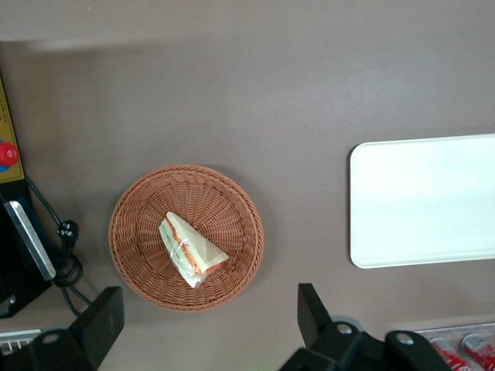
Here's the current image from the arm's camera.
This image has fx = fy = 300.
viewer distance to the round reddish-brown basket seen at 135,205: 58cm.
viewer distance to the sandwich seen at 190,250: 53cm.
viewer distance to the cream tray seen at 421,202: 62cm.
